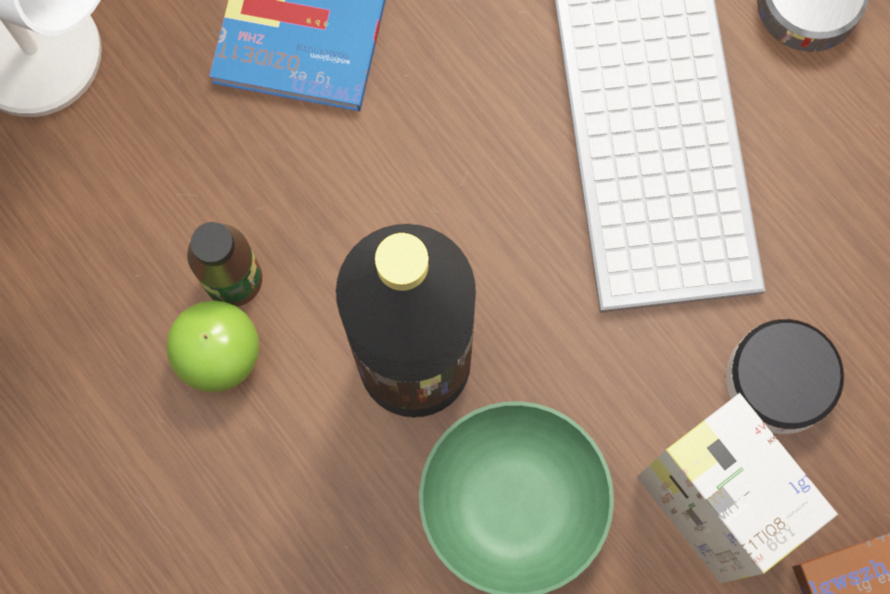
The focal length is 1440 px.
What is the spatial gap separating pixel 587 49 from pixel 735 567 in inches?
17.06

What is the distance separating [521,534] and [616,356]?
0.158 m

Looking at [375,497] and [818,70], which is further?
[818,70]

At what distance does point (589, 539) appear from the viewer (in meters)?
1.077

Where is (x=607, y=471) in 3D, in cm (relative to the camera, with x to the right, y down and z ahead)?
(12.1, 13.0, 107.7)

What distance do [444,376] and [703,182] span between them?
29.8cm

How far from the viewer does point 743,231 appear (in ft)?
3.731

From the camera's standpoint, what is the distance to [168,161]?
1170 mm

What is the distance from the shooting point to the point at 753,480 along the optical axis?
950mm

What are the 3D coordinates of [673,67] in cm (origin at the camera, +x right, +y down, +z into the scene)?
(18.5, -18.6, 117.0)

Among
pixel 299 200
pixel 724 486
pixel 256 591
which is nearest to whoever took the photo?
pixel 724 486

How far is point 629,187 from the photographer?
1146mm

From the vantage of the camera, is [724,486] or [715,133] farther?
[715,133]

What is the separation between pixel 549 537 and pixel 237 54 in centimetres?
46.1

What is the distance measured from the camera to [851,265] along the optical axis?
1.148 m

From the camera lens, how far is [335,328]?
1.138 m

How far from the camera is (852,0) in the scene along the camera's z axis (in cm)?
116.3

